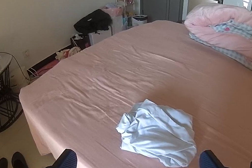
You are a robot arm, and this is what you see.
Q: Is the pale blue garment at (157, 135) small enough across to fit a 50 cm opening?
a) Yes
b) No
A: a
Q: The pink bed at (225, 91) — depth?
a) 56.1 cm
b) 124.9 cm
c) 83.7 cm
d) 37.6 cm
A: a
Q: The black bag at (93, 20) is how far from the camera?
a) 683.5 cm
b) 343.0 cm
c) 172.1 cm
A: c
